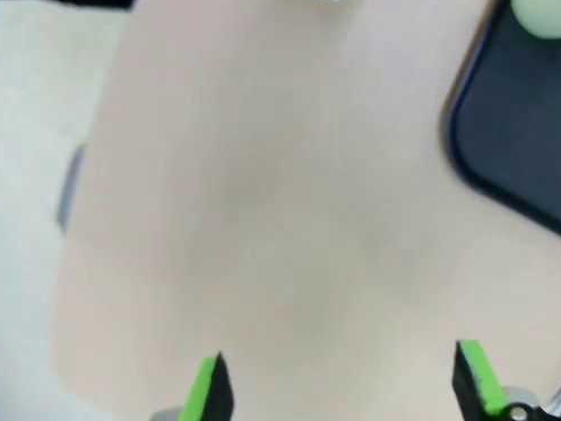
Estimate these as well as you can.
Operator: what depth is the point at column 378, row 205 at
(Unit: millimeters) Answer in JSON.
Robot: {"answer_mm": 354}
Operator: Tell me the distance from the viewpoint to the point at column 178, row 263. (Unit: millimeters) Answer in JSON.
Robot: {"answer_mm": 388}
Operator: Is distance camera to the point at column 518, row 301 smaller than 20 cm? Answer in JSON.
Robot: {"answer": false}
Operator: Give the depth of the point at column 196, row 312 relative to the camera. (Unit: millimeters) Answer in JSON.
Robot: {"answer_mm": 401}
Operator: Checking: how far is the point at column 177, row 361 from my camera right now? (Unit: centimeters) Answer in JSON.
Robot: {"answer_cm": 42.1}
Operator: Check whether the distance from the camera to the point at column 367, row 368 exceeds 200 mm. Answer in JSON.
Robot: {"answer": true}
